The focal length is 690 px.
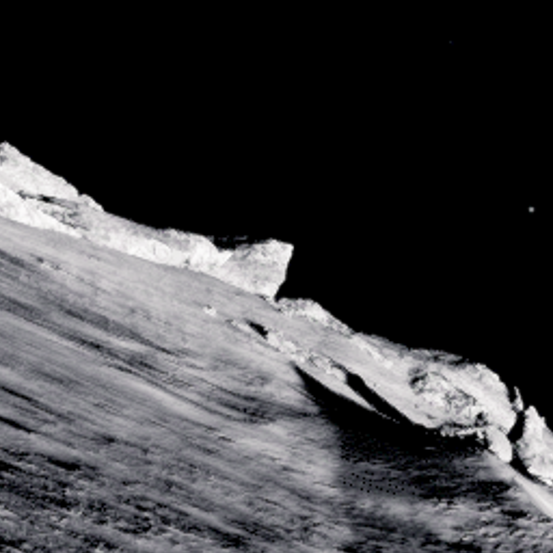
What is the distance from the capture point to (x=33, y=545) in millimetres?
5033

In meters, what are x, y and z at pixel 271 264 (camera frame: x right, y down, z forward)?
(-0.02, -0.66, 57.37)

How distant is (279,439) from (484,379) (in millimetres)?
39991

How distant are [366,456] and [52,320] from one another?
34.0 feet

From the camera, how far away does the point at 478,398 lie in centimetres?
5007

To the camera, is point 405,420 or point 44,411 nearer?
point 44,411

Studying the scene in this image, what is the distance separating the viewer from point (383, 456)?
2244 centimetres

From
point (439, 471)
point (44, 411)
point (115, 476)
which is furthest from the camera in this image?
point (439, 471)

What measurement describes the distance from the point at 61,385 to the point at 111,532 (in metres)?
6.65

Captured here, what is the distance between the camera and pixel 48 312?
2247cm

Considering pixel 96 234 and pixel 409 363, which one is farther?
pixel 409 363

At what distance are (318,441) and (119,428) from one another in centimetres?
1129

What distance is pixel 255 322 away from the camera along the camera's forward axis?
1663 inches

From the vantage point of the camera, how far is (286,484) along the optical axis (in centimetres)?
1459

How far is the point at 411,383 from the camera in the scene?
48.7m

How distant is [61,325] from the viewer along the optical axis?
2152 centimetres

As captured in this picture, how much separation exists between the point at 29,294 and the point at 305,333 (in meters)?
25.4

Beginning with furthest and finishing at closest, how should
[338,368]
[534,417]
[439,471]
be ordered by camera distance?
[338,368], [534,417], [439,471]

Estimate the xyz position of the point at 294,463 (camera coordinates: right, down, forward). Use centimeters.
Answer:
(56, 485, 1749)

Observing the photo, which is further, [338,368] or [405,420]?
[338,368]

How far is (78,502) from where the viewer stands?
693 centimetres

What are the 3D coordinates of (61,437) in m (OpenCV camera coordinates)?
(-2.67, 2.13, 9.34)

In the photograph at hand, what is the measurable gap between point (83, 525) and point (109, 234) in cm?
3760
